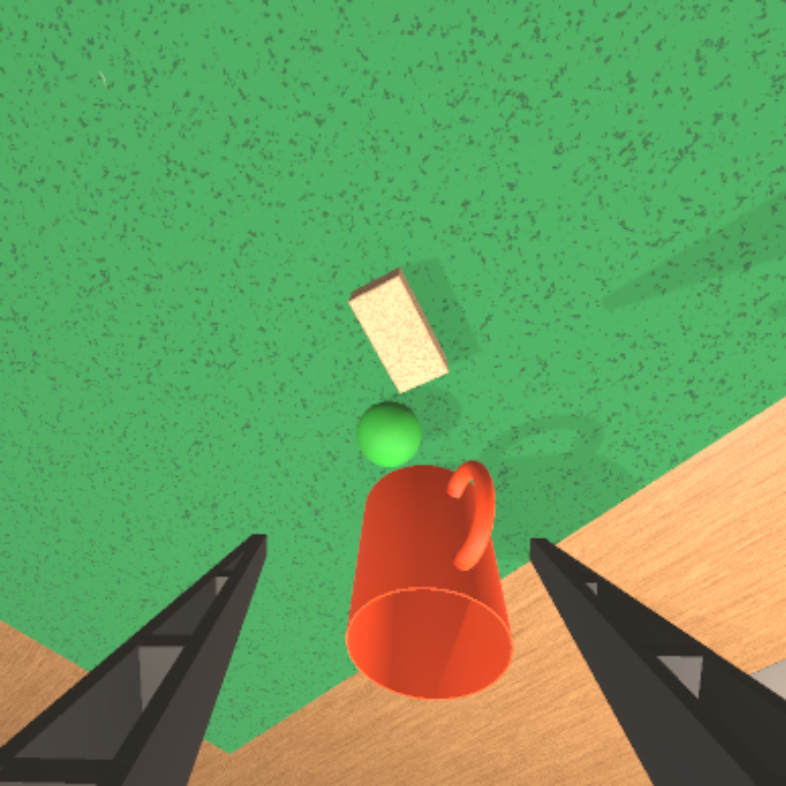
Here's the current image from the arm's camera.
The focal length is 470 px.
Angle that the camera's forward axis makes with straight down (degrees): 27 deg
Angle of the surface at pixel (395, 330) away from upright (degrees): 90 deg
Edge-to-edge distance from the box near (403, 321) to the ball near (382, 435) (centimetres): 1.0 centimeters
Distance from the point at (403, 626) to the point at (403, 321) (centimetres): 19.4 centimeters
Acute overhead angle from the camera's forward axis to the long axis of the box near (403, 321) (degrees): 32 deg
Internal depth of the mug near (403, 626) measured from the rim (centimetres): 9.6 centimeters
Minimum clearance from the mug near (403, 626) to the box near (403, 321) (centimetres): 5.4 centimeters
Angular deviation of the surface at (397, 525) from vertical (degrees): 0 deg
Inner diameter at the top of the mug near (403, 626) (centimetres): 8.4 centimeters
